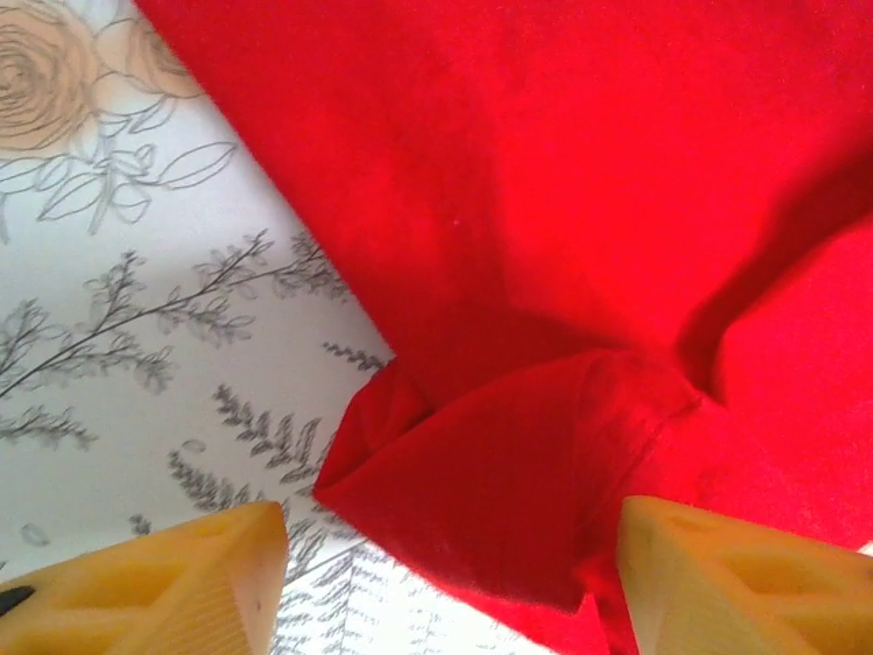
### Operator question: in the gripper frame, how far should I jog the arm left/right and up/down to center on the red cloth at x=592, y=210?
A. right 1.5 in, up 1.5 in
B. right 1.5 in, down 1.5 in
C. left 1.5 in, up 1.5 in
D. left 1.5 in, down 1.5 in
A

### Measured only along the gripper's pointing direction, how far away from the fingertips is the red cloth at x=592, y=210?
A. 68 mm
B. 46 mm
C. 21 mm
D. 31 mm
A

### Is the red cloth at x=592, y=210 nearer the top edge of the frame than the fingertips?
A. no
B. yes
B

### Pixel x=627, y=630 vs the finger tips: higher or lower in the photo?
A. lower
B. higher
A

